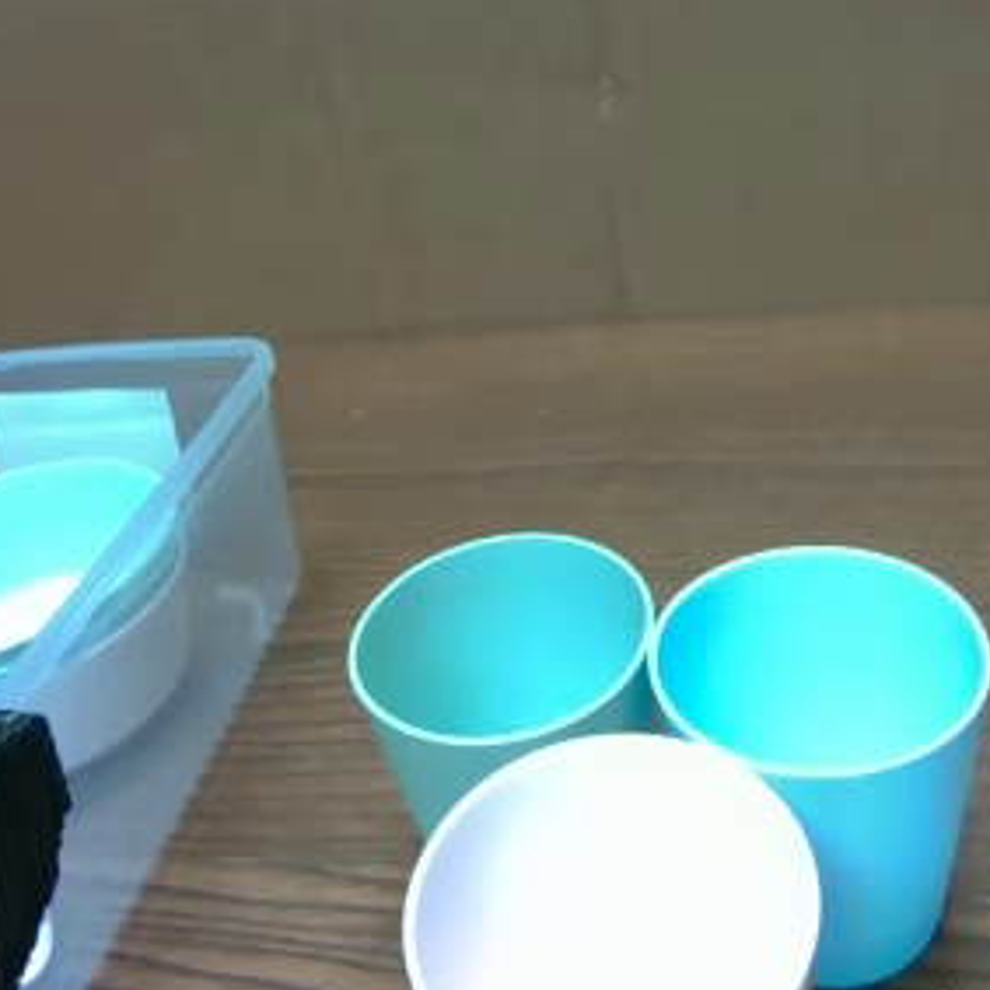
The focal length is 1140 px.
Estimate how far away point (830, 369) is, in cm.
56.2
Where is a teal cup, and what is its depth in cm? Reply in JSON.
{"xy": [823, 666], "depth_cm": 29.6}
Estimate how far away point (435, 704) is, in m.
0.305
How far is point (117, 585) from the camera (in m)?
0.299
